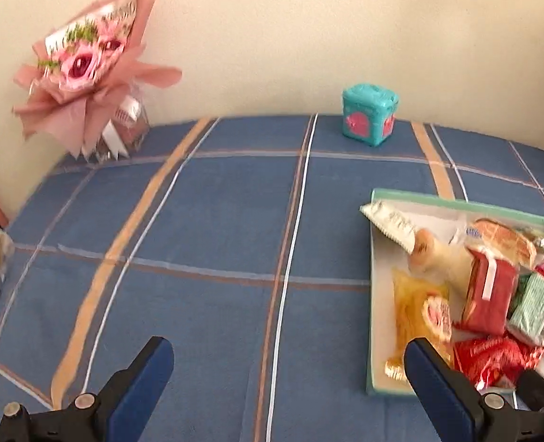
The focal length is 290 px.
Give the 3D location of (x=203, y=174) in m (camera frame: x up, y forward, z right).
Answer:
(0.073, 0.439, -0.106)

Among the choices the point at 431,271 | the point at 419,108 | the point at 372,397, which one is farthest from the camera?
the point at 419,108

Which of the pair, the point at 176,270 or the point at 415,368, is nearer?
the point at 415,368

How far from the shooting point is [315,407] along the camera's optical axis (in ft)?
0.650

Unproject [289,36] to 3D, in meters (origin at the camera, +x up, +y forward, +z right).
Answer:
(0.365, 0.487, 0.028)

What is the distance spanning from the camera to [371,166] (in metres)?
0.410

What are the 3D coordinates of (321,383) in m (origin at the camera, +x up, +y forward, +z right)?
(-0.135, 0.213, 0.041)

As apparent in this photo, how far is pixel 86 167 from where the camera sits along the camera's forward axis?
538mm

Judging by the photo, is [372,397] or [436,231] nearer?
[372,397]

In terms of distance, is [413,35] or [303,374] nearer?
[303,374]

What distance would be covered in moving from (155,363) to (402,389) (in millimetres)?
178

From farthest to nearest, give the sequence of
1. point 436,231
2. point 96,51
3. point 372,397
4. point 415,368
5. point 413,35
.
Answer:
point 413,35
point 96,51
point 436,231
point 372,397
point 415,368

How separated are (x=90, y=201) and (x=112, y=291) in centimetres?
22.6

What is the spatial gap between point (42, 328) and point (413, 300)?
1.399ft

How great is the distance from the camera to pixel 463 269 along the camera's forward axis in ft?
0.745

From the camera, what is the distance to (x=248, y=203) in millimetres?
380

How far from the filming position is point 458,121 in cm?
51.2

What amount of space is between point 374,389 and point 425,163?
13.90 inches

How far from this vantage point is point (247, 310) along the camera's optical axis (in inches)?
10.71

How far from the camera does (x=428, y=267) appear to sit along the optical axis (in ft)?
0.831

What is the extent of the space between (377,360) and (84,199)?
51.7cm

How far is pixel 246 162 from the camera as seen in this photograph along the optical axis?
1.465 feet

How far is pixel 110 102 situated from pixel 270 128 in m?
0.289
